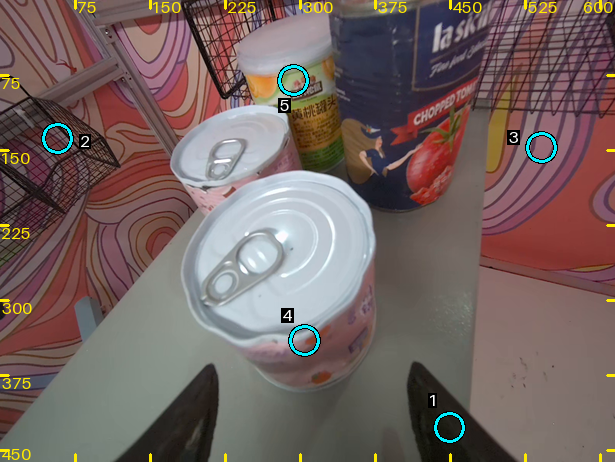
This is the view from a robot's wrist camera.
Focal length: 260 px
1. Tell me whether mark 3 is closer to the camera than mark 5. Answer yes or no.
No
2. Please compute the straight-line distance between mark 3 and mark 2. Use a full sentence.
The 3D distance between mark 3 and mark 2 comes to 843mm.
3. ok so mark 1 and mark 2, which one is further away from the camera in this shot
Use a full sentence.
Seen from the camera, of mark 1 and mark 2 the further one is mark 2.
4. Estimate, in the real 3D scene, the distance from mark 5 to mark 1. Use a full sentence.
The vector from mark 5 to mark 1 has a length of 176mm.
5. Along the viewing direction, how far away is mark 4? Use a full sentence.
Looking through the camera, mark 4 is about 78mm away.
